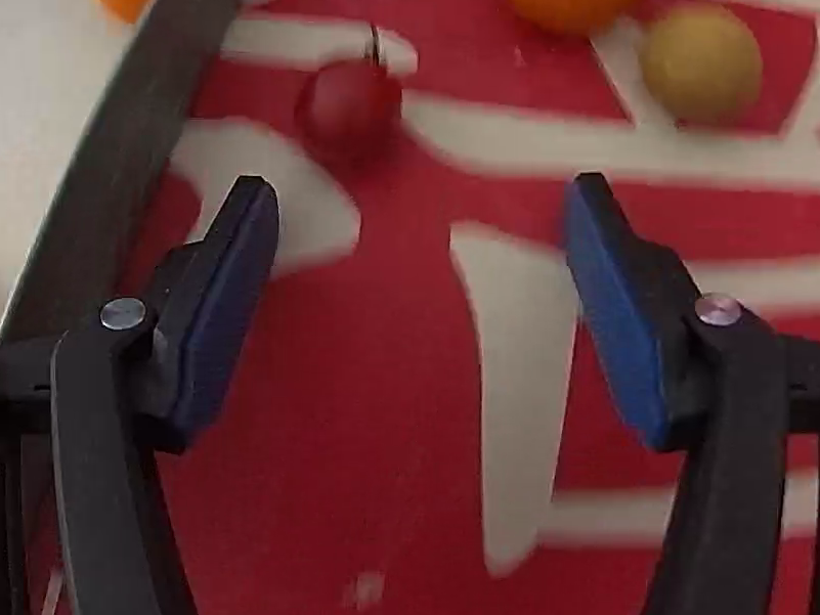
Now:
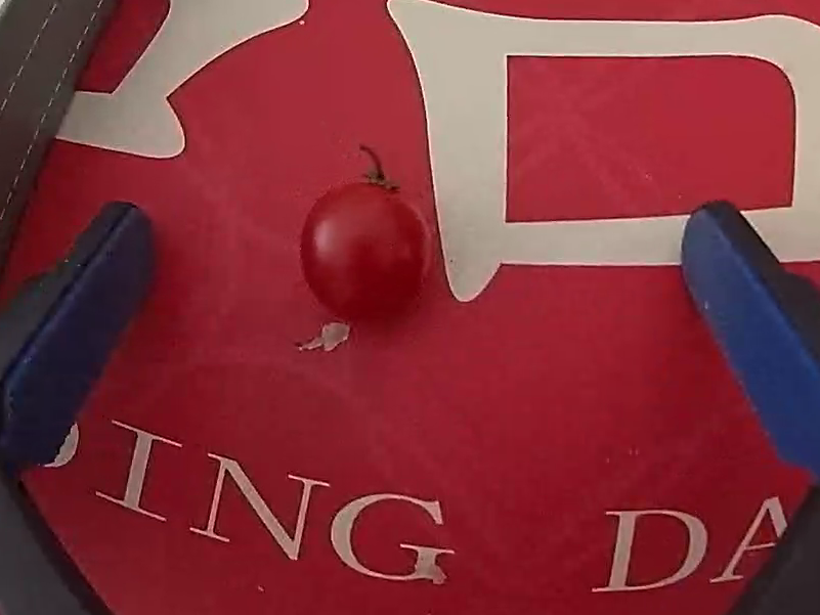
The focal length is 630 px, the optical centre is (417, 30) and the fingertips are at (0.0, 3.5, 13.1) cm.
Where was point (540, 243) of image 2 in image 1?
[585, 520]
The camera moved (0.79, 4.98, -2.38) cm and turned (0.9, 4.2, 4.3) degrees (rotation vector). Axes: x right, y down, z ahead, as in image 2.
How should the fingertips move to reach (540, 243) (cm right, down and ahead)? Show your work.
Match in image 1: (585, 520)
Lens distortion: too large to triangulate
Depth: about 11.3 cm
Right of the camera: about 2.3 cm
Down from the camera: about 4.0 cm
From the fingertips = (right, down, depth) - fingertips = (2.3, 4.0, 11.3) - (0.0, 3.5, 13.1) = (2.3, 0.5, -1.8) cm
Between the fingers? maybe
